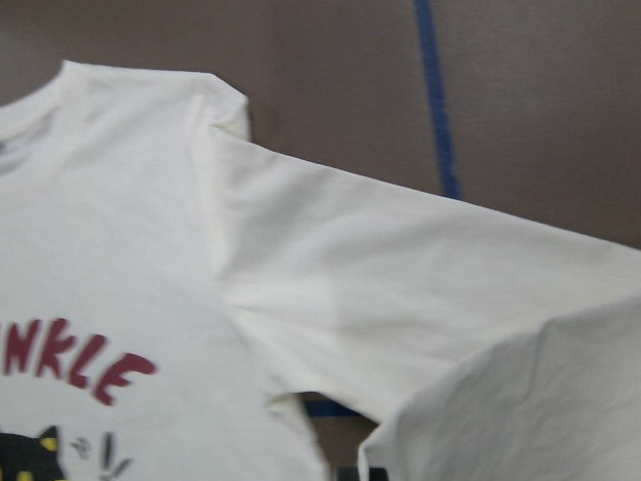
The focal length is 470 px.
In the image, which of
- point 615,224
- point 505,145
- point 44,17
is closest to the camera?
point 615,224

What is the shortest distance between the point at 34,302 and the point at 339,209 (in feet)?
0.826

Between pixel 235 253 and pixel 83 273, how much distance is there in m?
0.127

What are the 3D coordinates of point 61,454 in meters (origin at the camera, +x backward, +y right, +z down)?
(-0.344, -0.188, 0.156)

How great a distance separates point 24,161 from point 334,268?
276 millimetres

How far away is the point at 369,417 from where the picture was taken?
285 millimetres

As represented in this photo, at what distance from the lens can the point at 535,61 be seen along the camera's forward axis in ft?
0.905

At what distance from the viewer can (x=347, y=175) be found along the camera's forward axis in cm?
30.4

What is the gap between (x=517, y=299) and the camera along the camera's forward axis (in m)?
0.267

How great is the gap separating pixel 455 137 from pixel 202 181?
0.171 meters

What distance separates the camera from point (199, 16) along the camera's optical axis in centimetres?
34.8

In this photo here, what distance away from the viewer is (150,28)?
360mm

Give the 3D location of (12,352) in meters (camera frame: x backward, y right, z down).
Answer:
(-0.368, -0.239, 0.087)

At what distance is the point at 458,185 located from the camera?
0.928 feet

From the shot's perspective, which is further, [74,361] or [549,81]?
[74,361]

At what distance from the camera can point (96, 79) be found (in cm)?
36.8

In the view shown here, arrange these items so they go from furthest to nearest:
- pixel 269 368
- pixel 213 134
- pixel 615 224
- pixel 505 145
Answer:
1. pixel 213 134
2. pixel 269 368
3. pixel 505 145
4. pixel 615 224

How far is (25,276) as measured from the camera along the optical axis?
373 mm

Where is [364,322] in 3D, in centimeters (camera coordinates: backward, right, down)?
(-29.2, 2.7, 5.1)

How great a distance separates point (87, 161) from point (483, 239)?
0.966 feet

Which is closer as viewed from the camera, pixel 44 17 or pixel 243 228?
pixel 243 228

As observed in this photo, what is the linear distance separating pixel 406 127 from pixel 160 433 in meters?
0.260

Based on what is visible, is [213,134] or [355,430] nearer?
[355,430]
